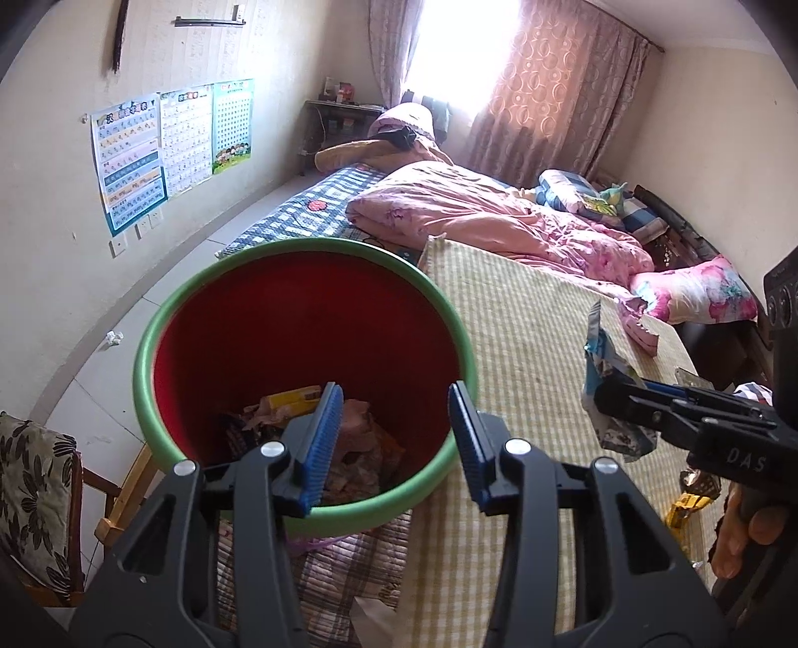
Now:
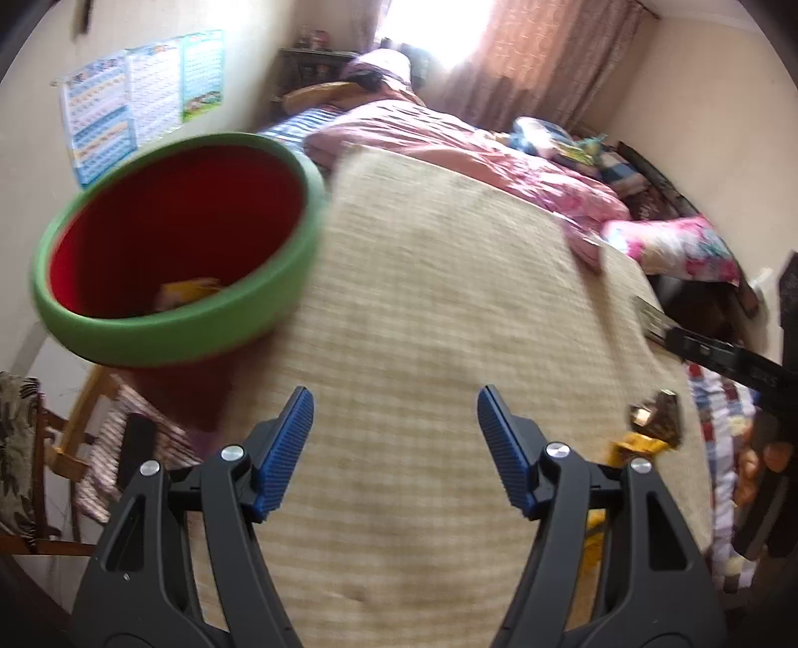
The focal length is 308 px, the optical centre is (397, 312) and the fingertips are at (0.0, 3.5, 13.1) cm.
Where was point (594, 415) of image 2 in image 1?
[657, 485]
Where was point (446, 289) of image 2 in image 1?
[552, 402]
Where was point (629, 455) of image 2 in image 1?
[683, 513]
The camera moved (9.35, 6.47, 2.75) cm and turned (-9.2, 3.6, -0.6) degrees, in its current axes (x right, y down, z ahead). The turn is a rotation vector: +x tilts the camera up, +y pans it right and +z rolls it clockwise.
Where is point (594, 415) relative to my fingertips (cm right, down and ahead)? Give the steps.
Same point in image 1: (657, 485)
Lens distortion: too large to triangulate
Depth by eye ≈ 21.8 cm
Right of the camera ≈ 17.3 cm
Down from the camera ≈ 9.0 cm
Offset = (right, down, depth) - fingertips = (17.3, 9.0, 21.8) - (0.0, 3.5, 13.1) = (17.3, 5.5, 8.7) cm
Would closing now pinch that exact spot? no
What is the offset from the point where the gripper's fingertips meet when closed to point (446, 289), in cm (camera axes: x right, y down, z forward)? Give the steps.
Same point in image 1: (552, 402)
Lens distortion: too large to triangulate
Depth by eye ≈ 25.7 cm
Right of the camera = (x - centre x) · depth / focal length = (446 - 397) · 25.7 / 308 = 4.1 cm
Down from the camera = (y - centre y) · depth / focal length = (289 - 312) · 25.7 / 308 = -1.9 cm
Offset = (right, down, depth) - fingertips = (4.1, -1.9, 25.7) - (0.0, 3.5, 13.1) = (4.1, -5.4, 12.6) cm
Would closing now pinch that exact spot? no
